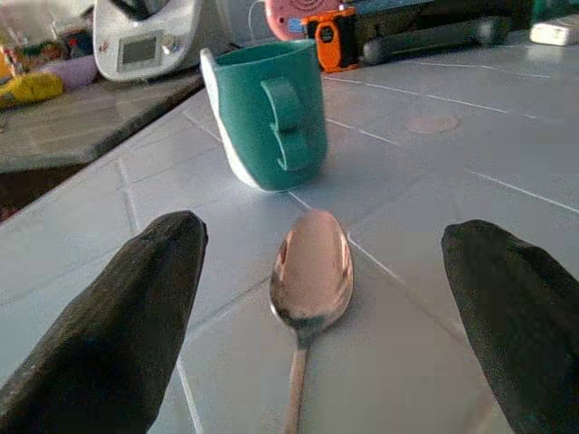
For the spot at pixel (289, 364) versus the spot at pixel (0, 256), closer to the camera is the spot at pixel (289, 364).
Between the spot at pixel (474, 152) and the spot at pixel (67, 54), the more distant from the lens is the spot at pixel (67, 54).
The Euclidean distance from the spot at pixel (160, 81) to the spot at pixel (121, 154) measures 42.4 cm.
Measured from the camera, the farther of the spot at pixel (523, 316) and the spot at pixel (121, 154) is the spot at pixel (121, 154).
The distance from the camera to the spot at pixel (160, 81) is 79.4 cm.
